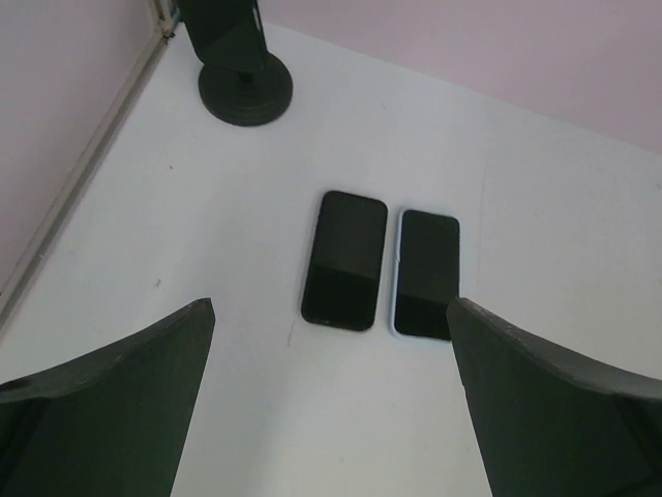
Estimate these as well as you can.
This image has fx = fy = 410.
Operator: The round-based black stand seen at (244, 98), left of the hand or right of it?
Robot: Left, as far as I can tell.
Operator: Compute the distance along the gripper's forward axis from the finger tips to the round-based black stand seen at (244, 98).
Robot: 351 millimeters more.
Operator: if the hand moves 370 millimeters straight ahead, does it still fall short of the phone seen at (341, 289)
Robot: no
